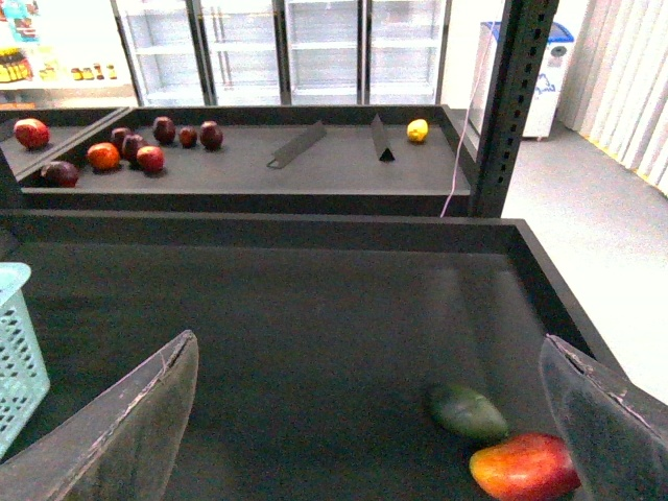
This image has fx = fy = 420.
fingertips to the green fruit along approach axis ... 10.3 inches
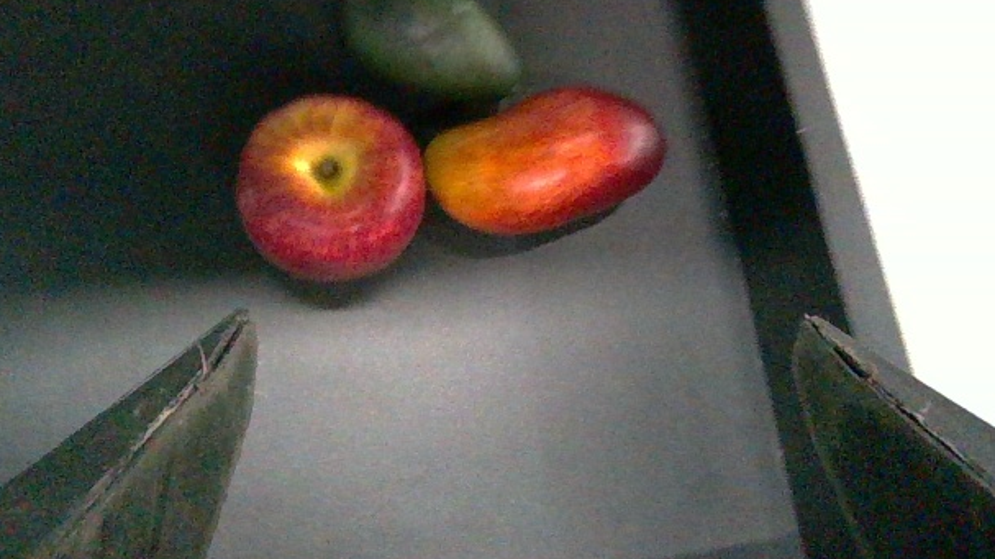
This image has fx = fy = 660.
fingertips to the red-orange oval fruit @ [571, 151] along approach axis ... 7.7 inches
